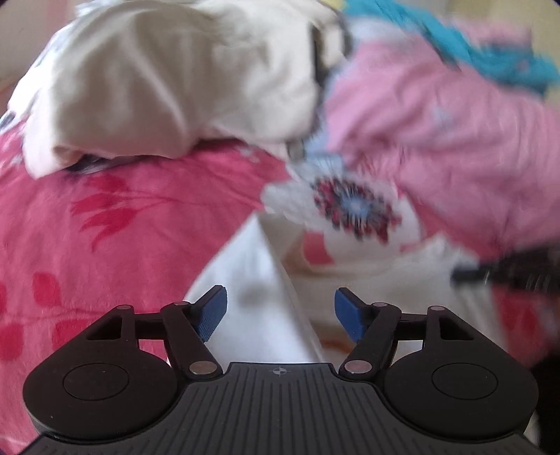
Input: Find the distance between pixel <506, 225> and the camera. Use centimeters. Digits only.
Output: 30.1
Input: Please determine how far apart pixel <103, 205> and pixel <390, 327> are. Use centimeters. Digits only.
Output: 30.5
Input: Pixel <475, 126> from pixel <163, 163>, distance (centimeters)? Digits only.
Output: 40.6
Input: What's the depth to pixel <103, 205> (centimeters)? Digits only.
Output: 25.3
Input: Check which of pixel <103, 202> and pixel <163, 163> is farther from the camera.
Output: pixel <163, 163>
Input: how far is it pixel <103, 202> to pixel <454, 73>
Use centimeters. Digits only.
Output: 47.3
